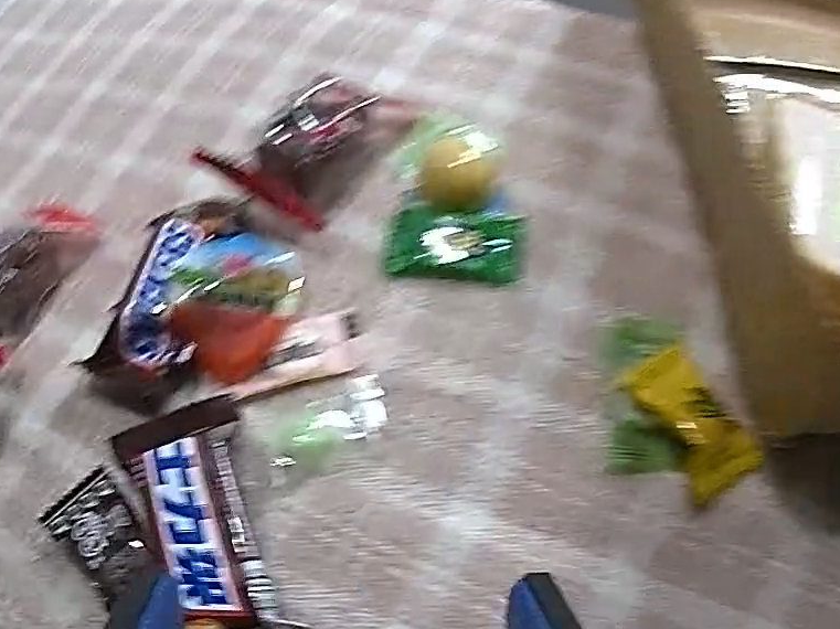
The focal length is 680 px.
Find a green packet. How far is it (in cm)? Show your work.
Location: (427, 242)
Opposite edges: (386, 236), (523, 248)
Span in pixels = sqrt((523 - 386)^2 + (248 - 236)^2) = 138 px
Real span: about 4.6 cm
Depth = focal length * real span / span in pixels = 680 * 4.6 / 138 = 22.7 cm
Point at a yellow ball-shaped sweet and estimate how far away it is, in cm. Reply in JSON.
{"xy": [457, 172], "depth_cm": 21.8}
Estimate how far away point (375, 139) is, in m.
0.248
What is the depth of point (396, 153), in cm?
24.3
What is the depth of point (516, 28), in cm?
26.1
